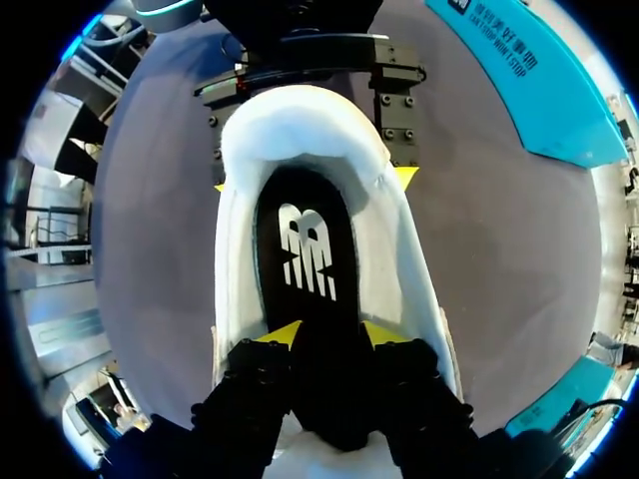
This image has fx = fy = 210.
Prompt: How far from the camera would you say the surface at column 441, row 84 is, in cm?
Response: 15.6 centimetres

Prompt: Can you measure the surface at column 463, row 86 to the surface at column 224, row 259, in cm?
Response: 28.4 centimetres

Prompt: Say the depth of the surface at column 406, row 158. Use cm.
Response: 10.4 centimetres

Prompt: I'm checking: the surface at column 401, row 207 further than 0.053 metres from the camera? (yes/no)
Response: Yes

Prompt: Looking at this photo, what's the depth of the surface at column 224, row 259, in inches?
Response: 3.1 inches

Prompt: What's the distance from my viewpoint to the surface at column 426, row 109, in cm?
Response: 15.6 centimetres

